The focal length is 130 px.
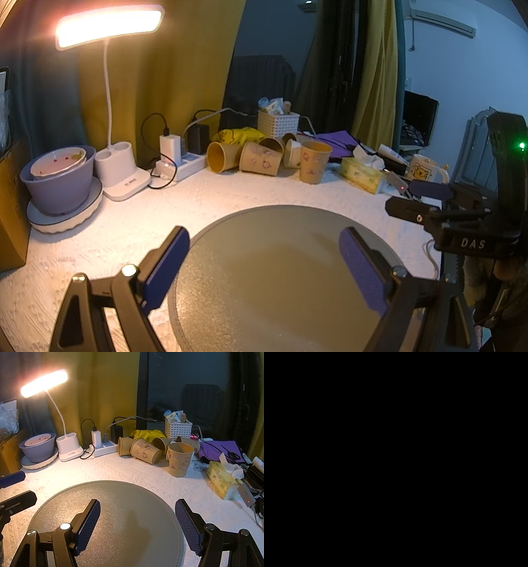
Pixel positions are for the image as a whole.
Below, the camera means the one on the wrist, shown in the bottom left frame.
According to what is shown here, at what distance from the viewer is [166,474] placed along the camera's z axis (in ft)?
1.210

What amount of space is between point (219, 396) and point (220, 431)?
319 millimetres

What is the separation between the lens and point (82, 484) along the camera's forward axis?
0.327 m

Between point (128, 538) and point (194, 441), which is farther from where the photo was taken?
point (194, 441)

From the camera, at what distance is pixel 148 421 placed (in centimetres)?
58.5

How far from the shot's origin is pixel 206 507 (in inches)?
9.54

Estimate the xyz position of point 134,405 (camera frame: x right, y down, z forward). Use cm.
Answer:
(1.0, -21.9, 49.2)

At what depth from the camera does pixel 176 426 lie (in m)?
0.470

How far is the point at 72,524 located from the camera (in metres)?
0.075

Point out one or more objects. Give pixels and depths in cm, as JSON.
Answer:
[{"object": "white textured table", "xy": [202, 494], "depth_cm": 28.1}, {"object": "round grey mat", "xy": [118, 518], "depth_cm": 23.4}]

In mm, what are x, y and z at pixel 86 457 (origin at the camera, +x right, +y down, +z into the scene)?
(-174, -7, 468)

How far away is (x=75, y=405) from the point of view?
0.431 m

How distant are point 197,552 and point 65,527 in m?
0.086

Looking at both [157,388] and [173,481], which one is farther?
[157,388]

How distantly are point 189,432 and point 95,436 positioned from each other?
1.216 feet

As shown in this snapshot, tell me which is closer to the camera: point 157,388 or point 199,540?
point 199,540

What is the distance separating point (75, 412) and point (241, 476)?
589 millimetres

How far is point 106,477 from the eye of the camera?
0.358 metres
